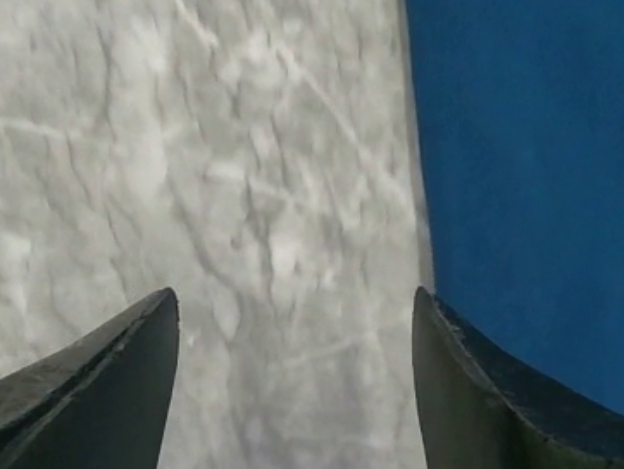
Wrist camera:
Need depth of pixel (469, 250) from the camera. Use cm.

Approximately 20.1 centimetres.

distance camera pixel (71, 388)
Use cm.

It's roughly 9.2 centimetres from the lens.

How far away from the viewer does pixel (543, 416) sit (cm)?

8.1 centimetres.

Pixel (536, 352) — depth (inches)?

8.2 inches from the camera.

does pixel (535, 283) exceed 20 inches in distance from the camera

No

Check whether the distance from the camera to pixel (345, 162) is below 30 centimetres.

Yes

